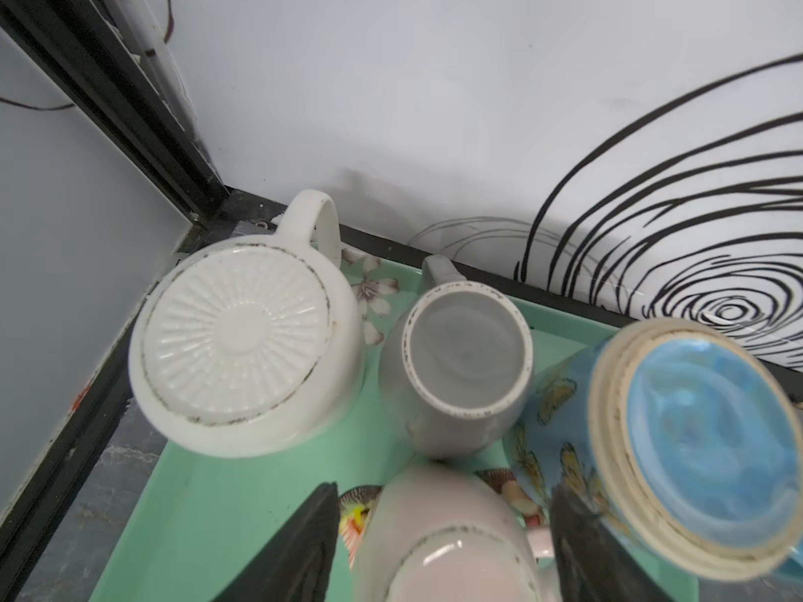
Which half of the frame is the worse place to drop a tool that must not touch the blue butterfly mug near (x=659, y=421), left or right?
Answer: right
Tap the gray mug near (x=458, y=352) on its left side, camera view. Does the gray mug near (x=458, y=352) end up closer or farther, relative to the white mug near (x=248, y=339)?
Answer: farther
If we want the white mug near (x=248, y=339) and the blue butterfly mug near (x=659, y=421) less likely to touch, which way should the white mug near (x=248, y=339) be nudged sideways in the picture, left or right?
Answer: left
